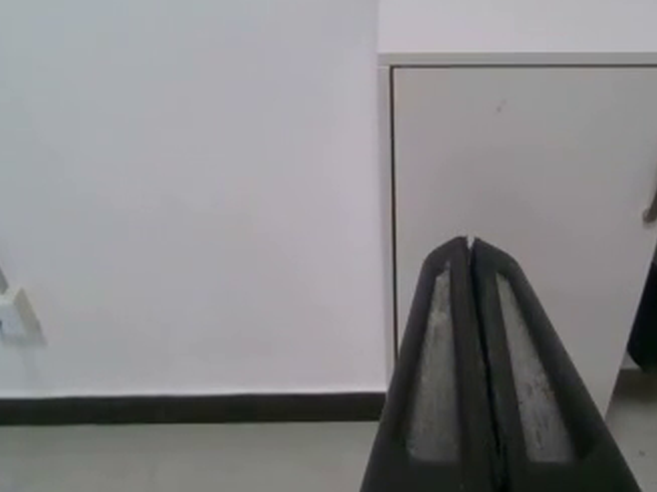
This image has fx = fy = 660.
Measure the straight-line distance from point (473, 5) to point (143, 462). Report lengths in centimeters. A rough figure will do. Digits only.
Answer: 92
Estimate the distance that separates point (334, 446) and point (278, 49). Report lengths in centimeters. A rough figure will do. Digits only.
Answer: 67
Depth reading at point (143, 462) (centimeters)? A rough figure will do. Digits only.
Answer: 115
What's the camera depth reading for point (334, 446) (centimeters)? A rough figure will do. Digits only.
Answer: 114
Could you estimate how far point (358, 9) is from the camera (centimeters)? A rough figure will do. Digits only.
Answer: 76
Estimate depth: point (473, 5). Report lengths in centimeters. A rough figure will do. Digits only.
Answer: 58
From this vantage point, how far off is point (306, 482) (centimeters)? A rough figure will do. Digits only.
Answer: 109
